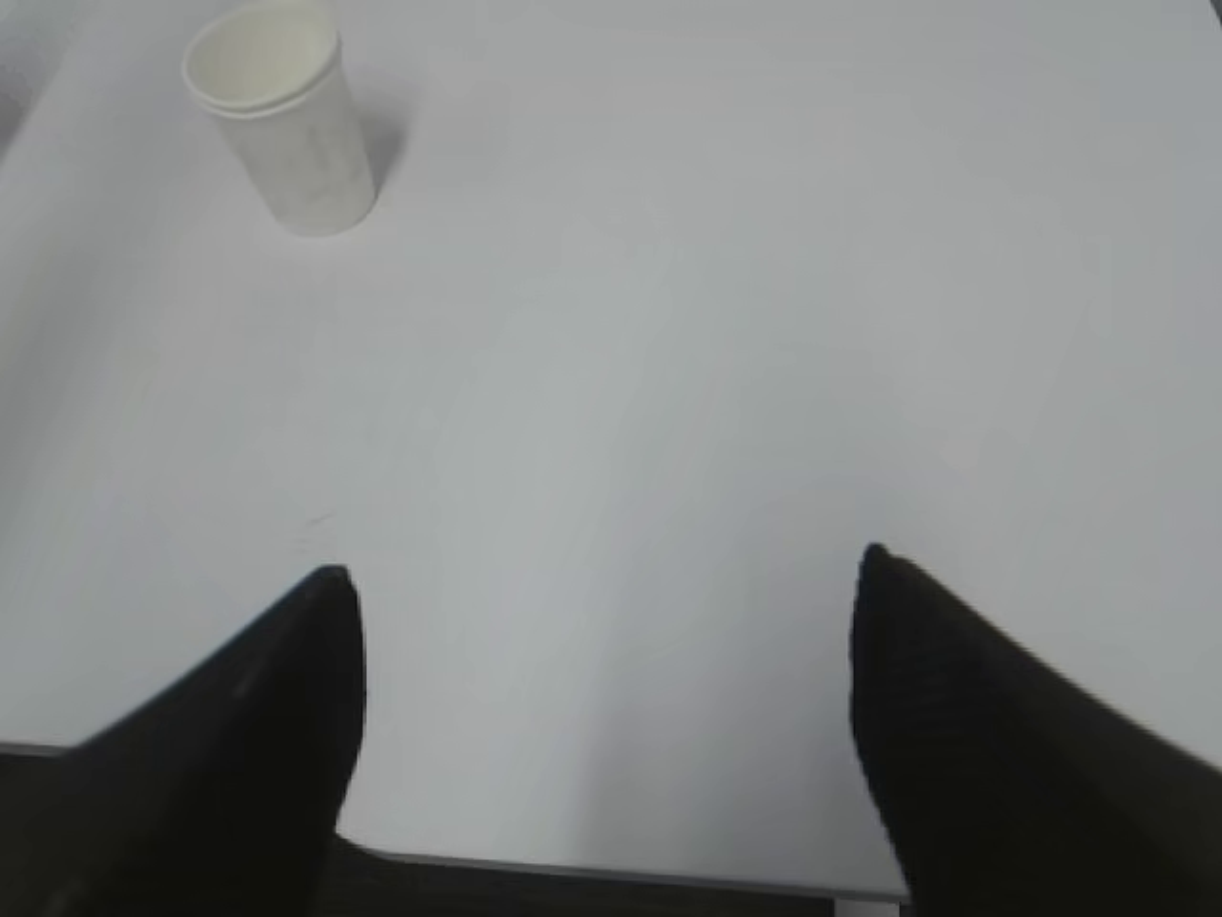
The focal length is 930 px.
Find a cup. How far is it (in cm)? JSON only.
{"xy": [283, 115], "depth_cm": 41.6}
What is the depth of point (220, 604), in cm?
36.7
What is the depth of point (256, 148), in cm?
42.6
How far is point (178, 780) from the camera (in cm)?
7.3
